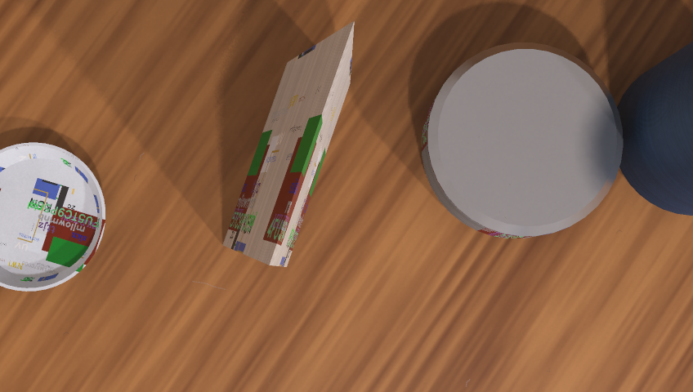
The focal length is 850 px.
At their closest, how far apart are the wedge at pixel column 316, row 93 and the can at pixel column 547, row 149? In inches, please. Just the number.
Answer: 1.5
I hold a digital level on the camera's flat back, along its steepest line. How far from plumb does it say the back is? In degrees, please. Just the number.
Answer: 85
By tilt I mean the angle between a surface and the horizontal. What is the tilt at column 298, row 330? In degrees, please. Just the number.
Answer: 0
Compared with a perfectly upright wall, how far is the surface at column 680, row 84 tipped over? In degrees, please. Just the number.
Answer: 0
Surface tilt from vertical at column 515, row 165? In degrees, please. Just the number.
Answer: 90
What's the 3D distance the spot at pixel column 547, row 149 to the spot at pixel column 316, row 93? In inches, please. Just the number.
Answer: 4.3
